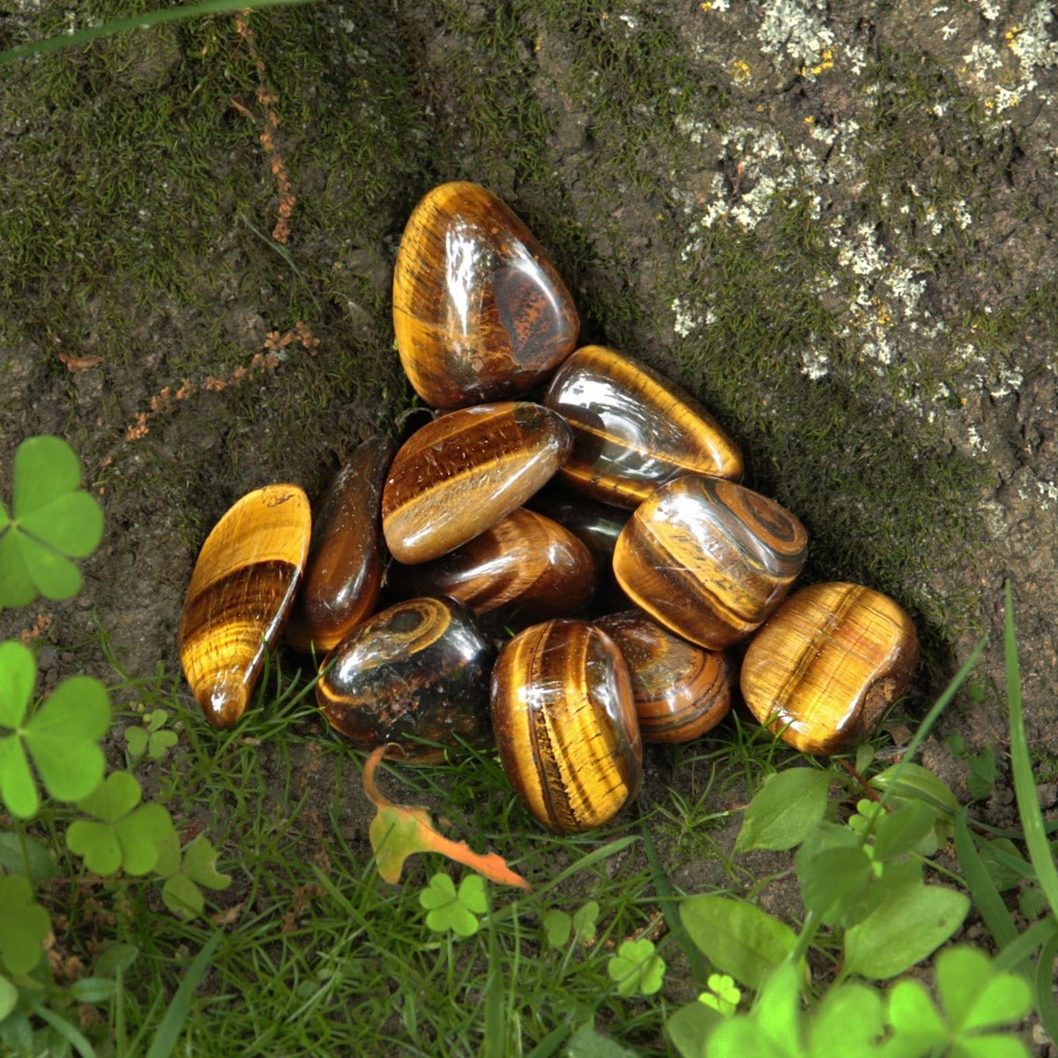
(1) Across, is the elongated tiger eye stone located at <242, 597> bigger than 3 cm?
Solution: no
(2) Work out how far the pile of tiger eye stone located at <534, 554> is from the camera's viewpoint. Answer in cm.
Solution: The depth is 24.4 cm.
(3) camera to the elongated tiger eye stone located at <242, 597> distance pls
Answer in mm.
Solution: The elongated tiger eye stone located at <242, 597> sits about 238 mm away.
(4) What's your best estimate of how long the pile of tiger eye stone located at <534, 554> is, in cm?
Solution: Roughly 9.7 cm at its longest.
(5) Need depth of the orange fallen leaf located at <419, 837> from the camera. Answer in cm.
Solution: Roughly 22.1 cm.
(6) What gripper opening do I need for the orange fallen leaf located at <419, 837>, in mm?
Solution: roughly 10 mm
